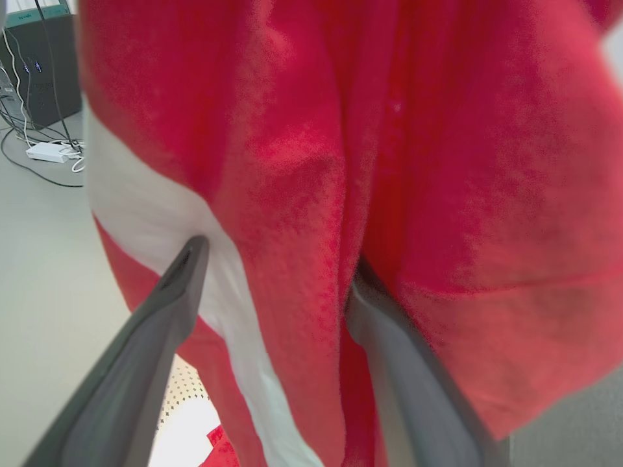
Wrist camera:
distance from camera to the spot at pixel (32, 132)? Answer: 135 cm
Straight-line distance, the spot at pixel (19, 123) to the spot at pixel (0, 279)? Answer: 111 cm
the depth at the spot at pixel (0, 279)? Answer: 70 cm
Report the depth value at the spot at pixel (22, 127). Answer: 134 cm
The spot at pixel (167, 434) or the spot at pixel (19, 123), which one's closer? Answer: The spot at pixel (167, 434)
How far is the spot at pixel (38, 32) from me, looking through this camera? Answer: 125 cm
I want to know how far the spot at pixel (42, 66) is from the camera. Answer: 132 cm
